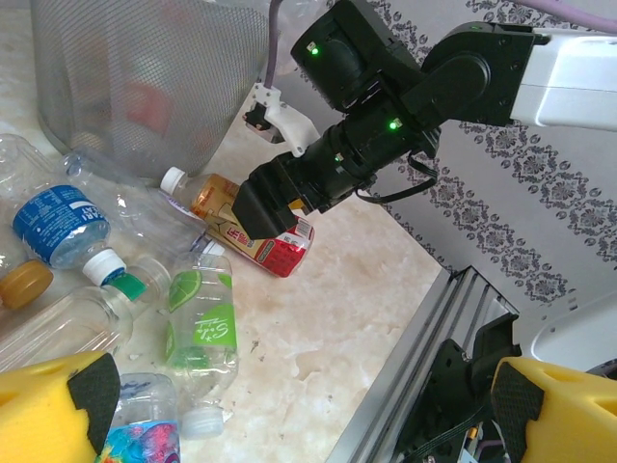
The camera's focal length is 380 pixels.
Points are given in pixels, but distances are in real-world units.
(1) Point (x=370, y=364) from point (x=97, y=170), distance?
Solution: 39.1 centimetres
(2) By what amount is point (x=370, y=364) deeper than point (x=121, y=272)?
Solution: 12.8 centimetres
(3) Please tell me the depth of point (x=378, y=315) as seen from the camera.
Solution: 51.9 centimetres
(4) How big is the depth gap between point (x=97, y=170) and point (x=124, y=62)?
Solution: 9.6 centimetres
(5) Out of point (x=549, y=422) and point (x=296, y=207), which one is the farther away?
Solution: Point (x=296, y=207)
